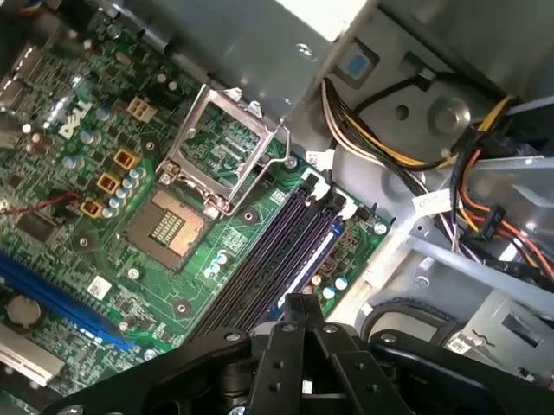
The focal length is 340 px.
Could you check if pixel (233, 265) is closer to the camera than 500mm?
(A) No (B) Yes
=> B
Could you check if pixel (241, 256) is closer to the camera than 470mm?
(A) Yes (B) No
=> A
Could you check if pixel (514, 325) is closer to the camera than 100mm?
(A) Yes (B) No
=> B
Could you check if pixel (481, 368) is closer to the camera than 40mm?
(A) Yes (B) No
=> B
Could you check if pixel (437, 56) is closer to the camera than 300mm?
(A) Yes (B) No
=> A
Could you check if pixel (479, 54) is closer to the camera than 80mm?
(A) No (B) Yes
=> A
